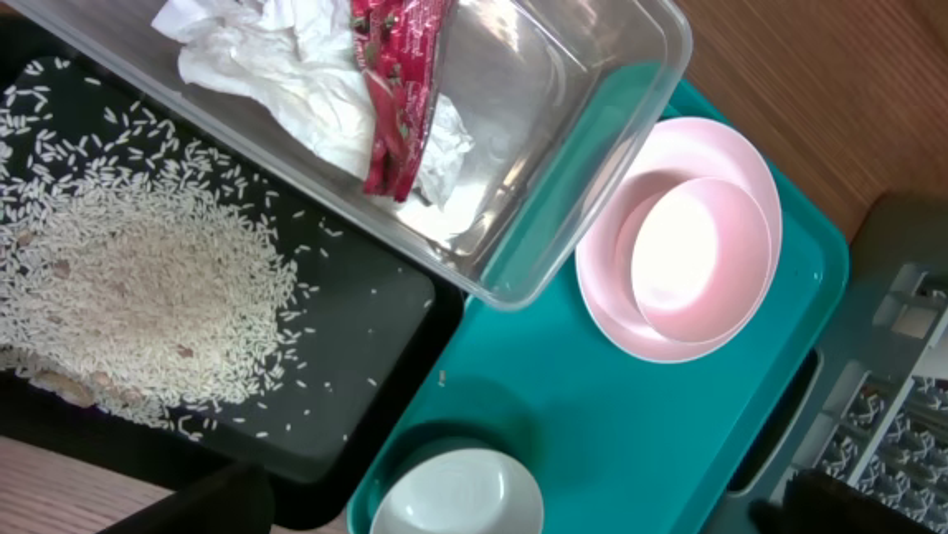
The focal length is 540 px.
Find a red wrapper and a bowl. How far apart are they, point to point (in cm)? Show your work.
Red wrapper: at (398, 25), depth ≈ 28.4 cm
Bowl: at (702, 270), depth ≈ 43.8 cm
Offset in the image plane ≈ 24.3 cm
Depth offset = 43.8 - 28.4 = 15.4 cm
Total distance = √(offset in the image plane² + depth offset²) = √(24.3² + 15.4²) = 28.8 cm
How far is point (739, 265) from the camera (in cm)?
44.1
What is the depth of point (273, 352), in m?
0.342
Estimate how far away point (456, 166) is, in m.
0.329
